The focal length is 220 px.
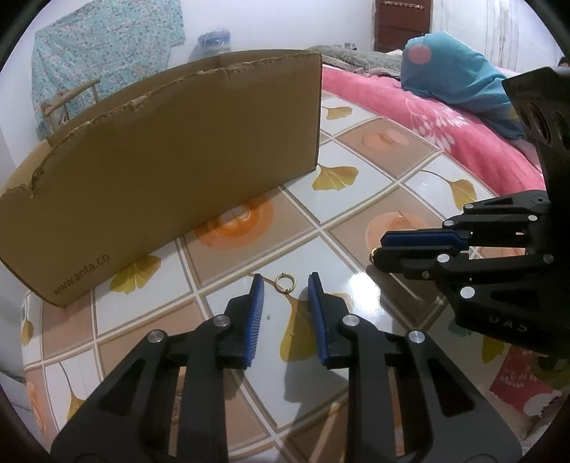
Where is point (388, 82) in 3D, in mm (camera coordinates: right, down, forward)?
(280, -399, 457)

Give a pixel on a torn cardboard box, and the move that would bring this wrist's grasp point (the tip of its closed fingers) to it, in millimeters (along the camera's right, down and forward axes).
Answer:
(178, 160), offset (-66, -76, -12)

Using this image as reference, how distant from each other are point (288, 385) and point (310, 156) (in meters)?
0.18

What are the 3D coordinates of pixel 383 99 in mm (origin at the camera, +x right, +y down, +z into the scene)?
(184, -243, 336)

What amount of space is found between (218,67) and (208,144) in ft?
0.76

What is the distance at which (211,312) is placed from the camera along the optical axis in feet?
0.40

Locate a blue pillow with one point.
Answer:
(456,70)

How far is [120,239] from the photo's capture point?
0.403 ft

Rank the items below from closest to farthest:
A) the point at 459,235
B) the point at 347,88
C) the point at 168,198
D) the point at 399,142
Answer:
1. the point at 459,235
2. the point at 168,198
3. the point at 399,142
4. the point at 347,88

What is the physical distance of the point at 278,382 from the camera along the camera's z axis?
0.309 feet

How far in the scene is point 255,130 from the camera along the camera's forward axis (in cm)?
13.9

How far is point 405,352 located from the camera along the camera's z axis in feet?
0.20

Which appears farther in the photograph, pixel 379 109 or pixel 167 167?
pixel 379 109

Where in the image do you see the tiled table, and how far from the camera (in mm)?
(356,170), 206 mm

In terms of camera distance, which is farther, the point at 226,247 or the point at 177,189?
the point at 226,247

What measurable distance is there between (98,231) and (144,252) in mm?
44

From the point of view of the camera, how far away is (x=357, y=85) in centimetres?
38.0

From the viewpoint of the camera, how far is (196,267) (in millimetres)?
142

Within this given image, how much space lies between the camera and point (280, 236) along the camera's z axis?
157 millimetres

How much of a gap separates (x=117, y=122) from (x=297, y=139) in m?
0.13
